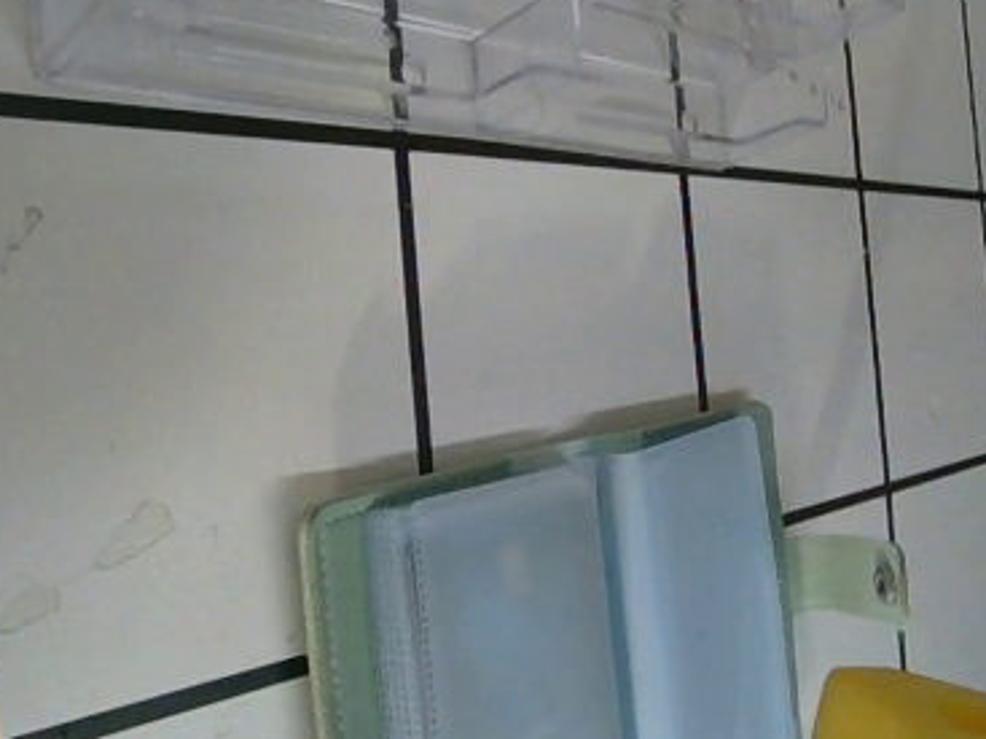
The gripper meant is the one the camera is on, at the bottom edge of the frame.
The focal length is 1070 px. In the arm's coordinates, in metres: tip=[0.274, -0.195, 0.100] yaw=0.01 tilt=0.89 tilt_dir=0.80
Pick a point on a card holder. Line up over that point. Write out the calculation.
Card holder: at (565, 675)
Going straight down, the gripper lands at: (5, 610)
Offset right in the image ≈ 0.116 m
Offset up in the image ≈ -0.021 m
Image right, in the arm's axes = (cos(yaw), sin(yaw)) = (cos(0.01), sin(0.01)) = (1.000, 0.010)
Image up, in the arm's axes = (-sin(yaw), cos(yaw)) = (-0.010, 1.000)
Move = offset right · image right + offset up · image up = 0.116 · (1.000, 0.010) + (-0.021) · (-0.010, 1.000) = (0.116, -0.020) m
Target = tip + move = (0.274, -0.195) + (0.116, -0.020) = (0.390, -0.215) m
Length of the move = √(0.116² + (-0.020)²) = 0.118 m
Lined up to begin with (within 0.02 m)? 0.118 ≥ 0.02, so no
